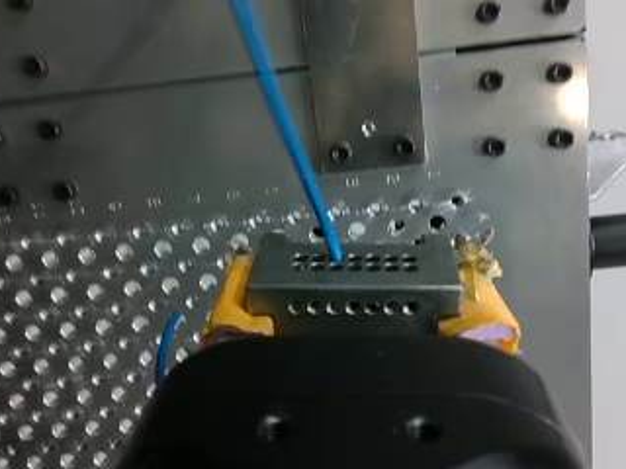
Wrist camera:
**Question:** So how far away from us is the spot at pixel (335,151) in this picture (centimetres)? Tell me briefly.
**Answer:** Its depth is about 28.7 centimetres.

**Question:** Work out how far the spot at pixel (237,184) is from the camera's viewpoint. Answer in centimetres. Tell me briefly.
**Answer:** 29.8 centimetres, roughly.

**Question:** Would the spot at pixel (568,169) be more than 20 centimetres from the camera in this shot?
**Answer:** yes

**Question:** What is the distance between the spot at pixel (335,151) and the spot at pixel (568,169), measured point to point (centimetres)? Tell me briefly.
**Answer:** Looks like 11.8 centimetres.

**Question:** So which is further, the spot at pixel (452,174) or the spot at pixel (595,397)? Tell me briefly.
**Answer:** It's the spot at pixel (595,397).

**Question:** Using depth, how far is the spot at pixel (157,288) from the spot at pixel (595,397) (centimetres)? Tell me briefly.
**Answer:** Roughly 26.2 centimetres.

